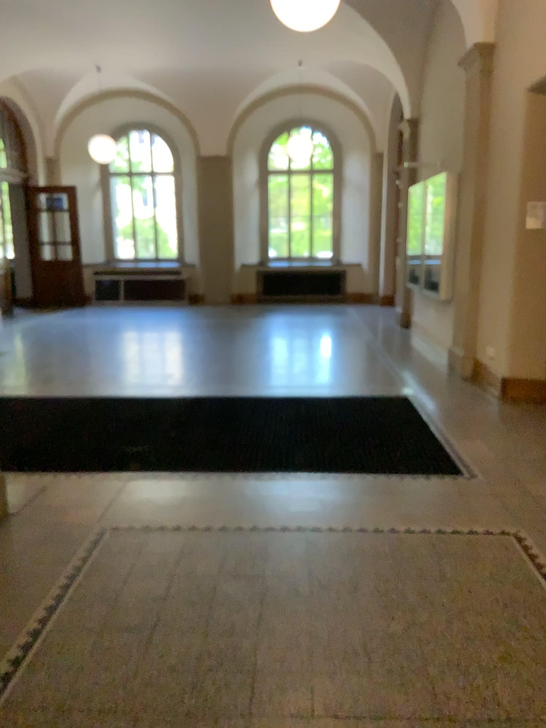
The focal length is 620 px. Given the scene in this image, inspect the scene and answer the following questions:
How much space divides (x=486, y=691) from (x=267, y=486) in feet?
6.04

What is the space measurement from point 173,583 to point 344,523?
97 cm

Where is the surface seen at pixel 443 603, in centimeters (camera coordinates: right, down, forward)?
(70, 100, 250)

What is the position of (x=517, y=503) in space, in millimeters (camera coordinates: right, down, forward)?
(1361, 816, 3422)

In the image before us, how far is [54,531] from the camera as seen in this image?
3.14 m

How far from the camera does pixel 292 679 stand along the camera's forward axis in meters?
2.09

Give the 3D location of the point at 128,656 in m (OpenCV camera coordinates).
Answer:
(-0.51, 1.07, 2.20)

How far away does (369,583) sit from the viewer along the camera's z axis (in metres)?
2.65

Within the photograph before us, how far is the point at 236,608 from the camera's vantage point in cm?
248

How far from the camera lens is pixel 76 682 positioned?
2.08m

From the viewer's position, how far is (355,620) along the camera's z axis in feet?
7.89

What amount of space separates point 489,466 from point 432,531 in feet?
3.46

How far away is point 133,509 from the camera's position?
3.40 metres

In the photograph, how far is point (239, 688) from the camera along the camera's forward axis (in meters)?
2.05

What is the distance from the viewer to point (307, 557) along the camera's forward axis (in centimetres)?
287
